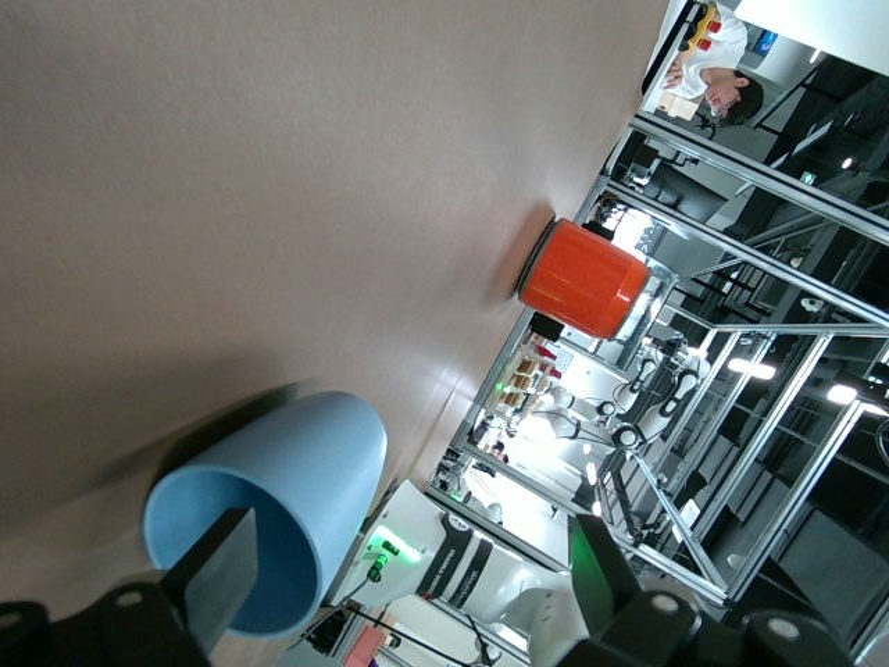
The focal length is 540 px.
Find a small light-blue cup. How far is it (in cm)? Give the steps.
Pixel: (303, 464)
Endpoints: (213, 444), (345, 555)
Size in pixels = √((345 - 213)² + (555 - 444)²) = 172 px
True size ≈ 7.1 cm
Depth = focal length × true size / size in pixels = 540 × 7.1 / 172 = 22.3 cm
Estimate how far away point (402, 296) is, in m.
0.386
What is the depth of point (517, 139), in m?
0.458
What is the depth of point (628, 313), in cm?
98.9
